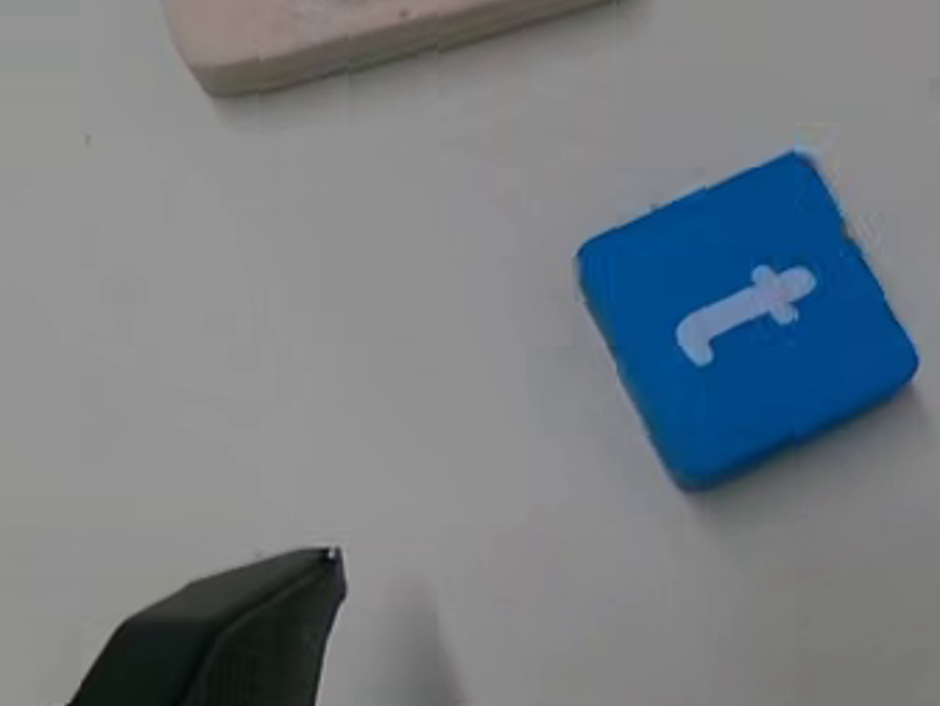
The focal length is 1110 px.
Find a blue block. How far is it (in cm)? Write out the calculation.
Location: (748, 327)
Edge pixels: (689, 199), (806, 440)
Apparent size = √((806 − 689)² + (440 − 199)²) = 268 px
True size ≈ 3.3 cm
Distance = focal length × true size / apparent size = 1110 × 3.3 / 268 = 13.7 cm
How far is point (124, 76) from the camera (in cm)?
14.6
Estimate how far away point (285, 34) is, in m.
0.143
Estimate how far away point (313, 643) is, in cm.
9.6
